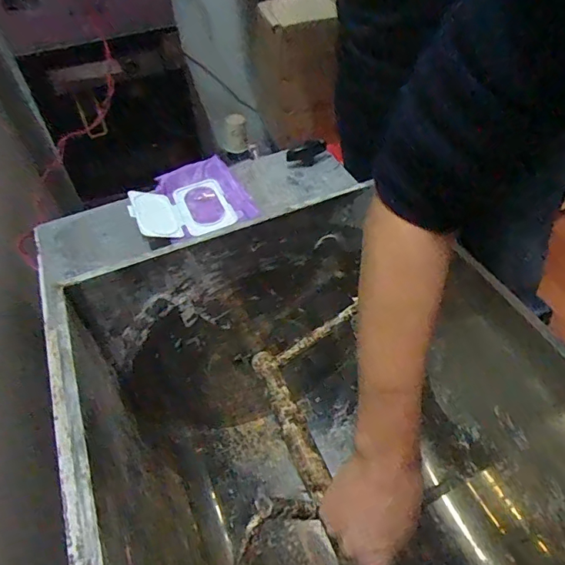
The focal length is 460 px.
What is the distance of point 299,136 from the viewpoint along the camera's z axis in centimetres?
129.0

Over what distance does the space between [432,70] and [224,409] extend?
56.7 centimetres

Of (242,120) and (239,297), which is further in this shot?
(242,120)

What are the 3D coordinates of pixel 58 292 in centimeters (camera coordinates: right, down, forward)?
(-21.1, 0.9, 43.1)

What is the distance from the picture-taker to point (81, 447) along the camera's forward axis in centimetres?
32.9

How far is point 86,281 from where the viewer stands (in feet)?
1.460

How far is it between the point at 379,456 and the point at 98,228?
0.419m

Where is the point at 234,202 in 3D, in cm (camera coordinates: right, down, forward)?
(-6.1, -10.0, 57.8)

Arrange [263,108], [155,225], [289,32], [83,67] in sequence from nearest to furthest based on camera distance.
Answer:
1. [155,225]
2. [83,67]
3. [289,32]
4. [263,108]

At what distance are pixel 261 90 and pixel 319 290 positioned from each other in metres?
0.715

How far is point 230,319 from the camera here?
0.577m

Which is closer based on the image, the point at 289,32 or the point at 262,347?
the point at 262,347

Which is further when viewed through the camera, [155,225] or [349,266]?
[349,266]

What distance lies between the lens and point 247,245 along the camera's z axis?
1.636 ft

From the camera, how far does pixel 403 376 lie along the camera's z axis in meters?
0.377

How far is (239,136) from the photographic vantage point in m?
1.272

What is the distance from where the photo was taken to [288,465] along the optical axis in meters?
0.734

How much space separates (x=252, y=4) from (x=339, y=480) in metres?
0.936

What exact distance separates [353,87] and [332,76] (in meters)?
0.688

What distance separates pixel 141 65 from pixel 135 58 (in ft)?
0.120

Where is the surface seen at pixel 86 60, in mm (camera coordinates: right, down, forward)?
(-370, -420, 868)

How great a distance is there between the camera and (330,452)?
73.2cm

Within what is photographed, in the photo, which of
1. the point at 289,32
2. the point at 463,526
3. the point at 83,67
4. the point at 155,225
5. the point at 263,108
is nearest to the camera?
the point at 155,225
